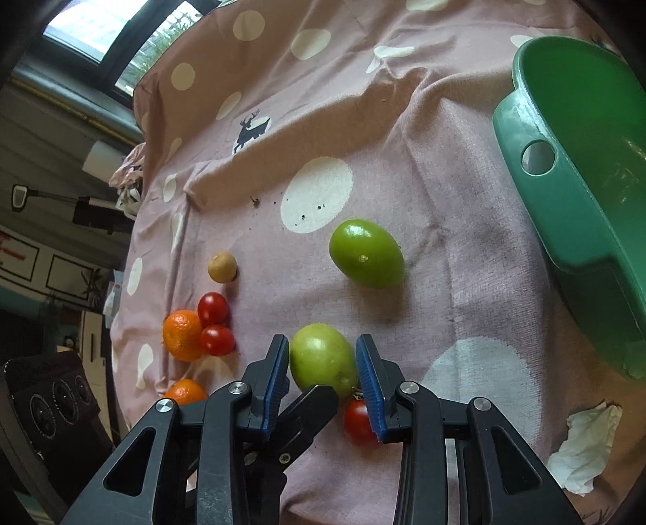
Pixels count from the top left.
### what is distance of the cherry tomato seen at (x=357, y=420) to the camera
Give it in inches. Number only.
4.2

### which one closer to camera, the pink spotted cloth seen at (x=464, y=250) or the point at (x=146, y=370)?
pink spotted cloth seen at (x=464, y=250)

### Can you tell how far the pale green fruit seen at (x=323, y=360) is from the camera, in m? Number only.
0.108

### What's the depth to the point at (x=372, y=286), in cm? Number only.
13.2

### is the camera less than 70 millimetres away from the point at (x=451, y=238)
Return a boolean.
False

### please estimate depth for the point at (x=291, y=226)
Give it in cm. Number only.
19.7

